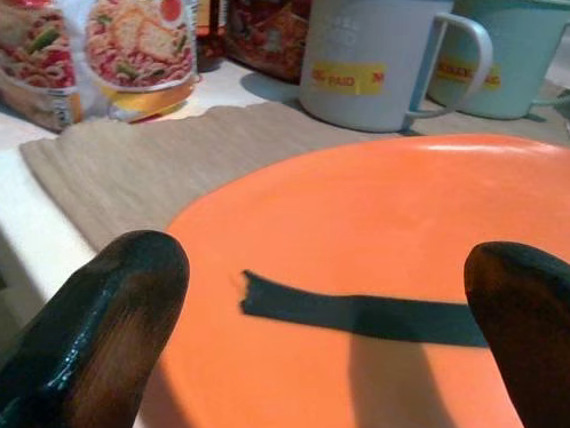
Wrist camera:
lens-to-noodle packet @ x=77, y=24 distance: 20.3 cm
the surface at x=90, y=304 depth value: 6.8 cm
farther from lens, the surface at x=52, y=151 or the surface at x=403, y=259: The surface at x=52, y=151
farther from viewpoint the surface at x=348, y=140 vs the surface at x=457, y=177: The surface at x=348, y=140
camera-to-surface at x=38, y=173 distance: 19.2 cm
